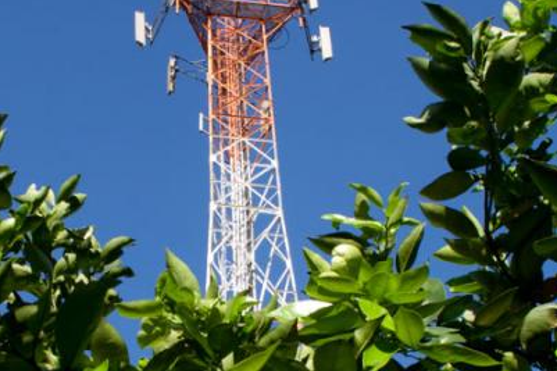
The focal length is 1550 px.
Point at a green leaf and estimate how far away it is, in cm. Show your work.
Pixel: (78, 320)
Endpoints: (61, 366), (96, 281)
Size in pixels = √((96 - 61)² + (366 - 281)²) = 92 px
Physical size ≈ 9.0 cm
Depth = focal length × physical size / size in pixels = 1550 × 9.0 / 92 = 151.6 cm
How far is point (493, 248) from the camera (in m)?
2.38
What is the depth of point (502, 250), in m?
2.38
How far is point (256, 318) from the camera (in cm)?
230.2
